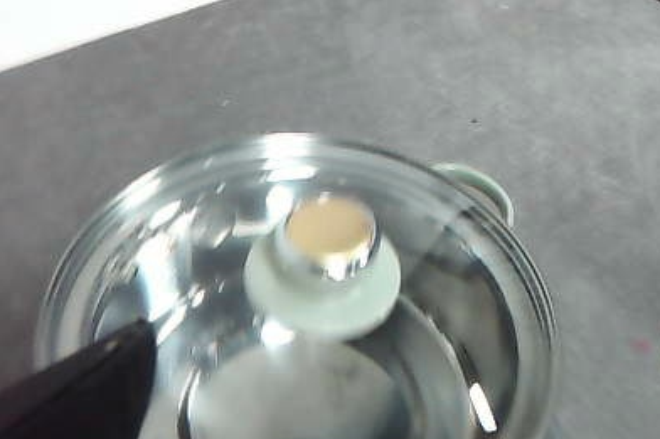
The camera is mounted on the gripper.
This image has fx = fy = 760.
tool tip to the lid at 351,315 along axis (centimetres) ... 17.9
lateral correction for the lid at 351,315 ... left
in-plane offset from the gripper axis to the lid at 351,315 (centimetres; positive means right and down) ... [-2.7, 9.9]
